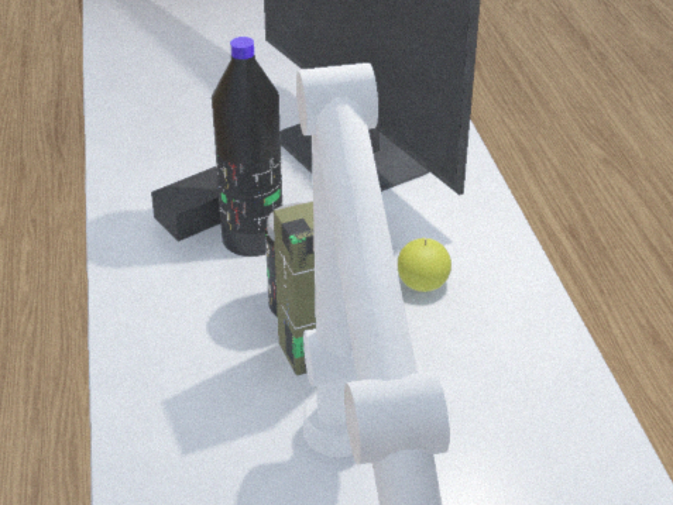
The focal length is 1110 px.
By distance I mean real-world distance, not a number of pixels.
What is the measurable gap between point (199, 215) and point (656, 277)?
4.623 ft

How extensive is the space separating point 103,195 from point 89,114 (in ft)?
0.782

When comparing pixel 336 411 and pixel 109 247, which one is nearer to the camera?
pixel 336 411

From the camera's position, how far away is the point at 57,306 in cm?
251.5

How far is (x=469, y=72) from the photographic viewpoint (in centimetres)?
138.5

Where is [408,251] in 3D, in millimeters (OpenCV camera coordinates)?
(93, -1, 1446)

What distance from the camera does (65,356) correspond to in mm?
2391

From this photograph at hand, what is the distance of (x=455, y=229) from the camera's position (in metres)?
1.582

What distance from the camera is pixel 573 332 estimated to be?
4.650ft

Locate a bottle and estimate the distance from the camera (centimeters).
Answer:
(246, 150), 142.0 centimeters

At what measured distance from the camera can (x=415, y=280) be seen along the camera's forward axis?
144.1cm

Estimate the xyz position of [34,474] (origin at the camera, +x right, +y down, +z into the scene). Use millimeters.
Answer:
(-585, 431, 2136)

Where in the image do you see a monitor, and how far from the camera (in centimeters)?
(373, 14), 153.0 centimeters

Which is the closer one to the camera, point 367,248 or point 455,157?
point 367,248

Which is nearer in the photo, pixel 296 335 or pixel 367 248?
pixel 367 248

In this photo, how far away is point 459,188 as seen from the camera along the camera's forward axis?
1.498 metres

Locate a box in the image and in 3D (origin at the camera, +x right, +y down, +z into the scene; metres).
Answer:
(188,205), at (-0.208, -0.066, 1.545)

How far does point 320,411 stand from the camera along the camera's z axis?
4.075 feet

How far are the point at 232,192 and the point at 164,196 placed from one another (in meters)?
0.140

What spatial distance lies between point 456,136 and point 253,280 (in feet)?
1.089
